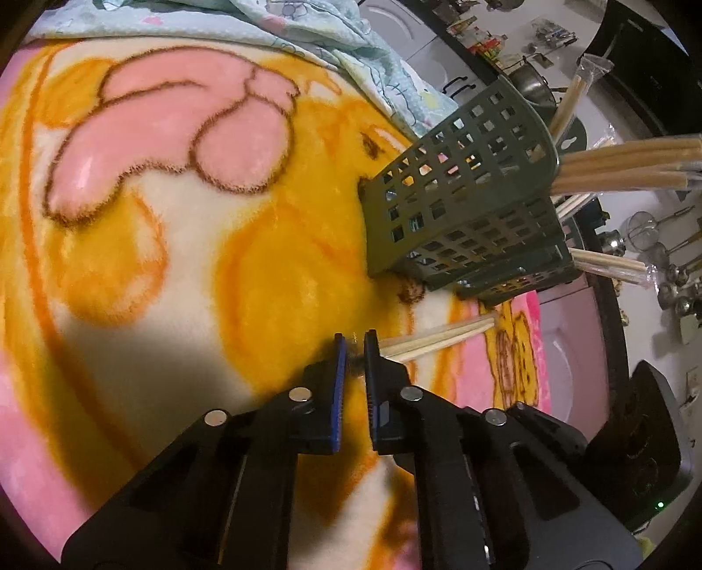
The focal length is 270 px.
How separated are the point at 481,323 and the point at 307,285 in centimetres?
18.1

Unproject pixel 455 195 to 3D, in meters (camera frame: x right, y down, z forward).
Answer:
(0.050, -0.040, 0.120)

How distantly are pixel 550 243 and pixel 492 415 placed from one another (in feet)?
0.374

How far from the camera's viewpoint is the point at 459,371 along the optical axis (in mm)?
188

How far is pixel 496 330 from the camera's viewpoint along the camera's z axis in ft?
0.853

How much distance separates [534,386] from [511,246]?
31.7 centimetres

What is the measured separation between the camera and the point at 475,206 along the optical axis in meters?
0.109

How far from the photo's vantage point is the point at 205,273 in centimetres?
9.7

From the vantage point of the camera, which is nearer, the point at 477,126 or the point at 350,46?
the point at 477,126

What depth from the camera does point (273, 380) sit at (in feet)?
0.333

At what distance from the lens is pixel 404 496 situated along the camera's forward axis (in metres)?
0.119

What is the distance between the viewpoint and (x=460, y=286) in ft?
0.676

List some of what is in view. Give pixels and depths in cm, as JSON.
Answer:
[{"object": "fleece blanket", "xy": [176, 263], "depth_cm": 9.0}]

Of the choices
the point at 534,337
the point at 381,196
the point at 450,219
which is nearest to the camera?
the point at 450,219

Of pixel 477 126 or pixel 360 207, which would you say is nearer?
pixel 477 126

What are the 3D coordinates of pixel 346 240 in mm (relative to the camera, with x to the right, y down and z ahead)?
(-3, -22, 155)

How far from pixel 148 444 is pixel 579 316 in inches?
26.41

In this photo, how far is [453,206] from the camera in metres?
0.119
